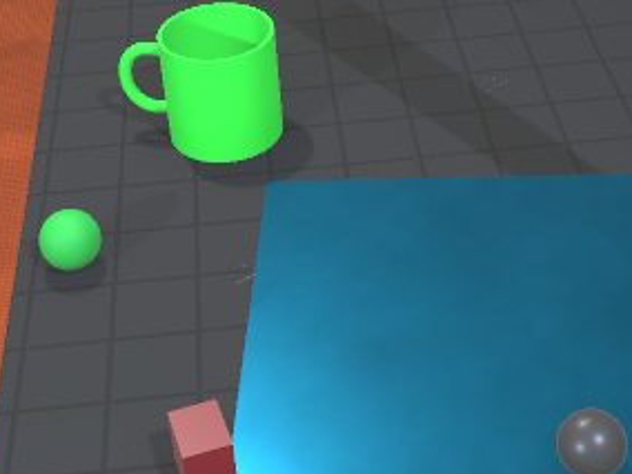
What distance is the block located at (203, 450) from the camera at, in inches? 31.3 in
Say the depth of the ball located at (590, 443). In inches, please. 30.9 in
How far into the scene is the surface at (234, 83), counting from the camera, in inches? 41.0 in
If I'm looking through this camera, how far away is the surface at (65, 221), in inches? 38.0 in
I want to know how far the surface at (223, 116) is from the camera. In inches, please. 41.6 in
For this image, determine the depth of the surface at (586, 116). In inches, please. 43.4 in
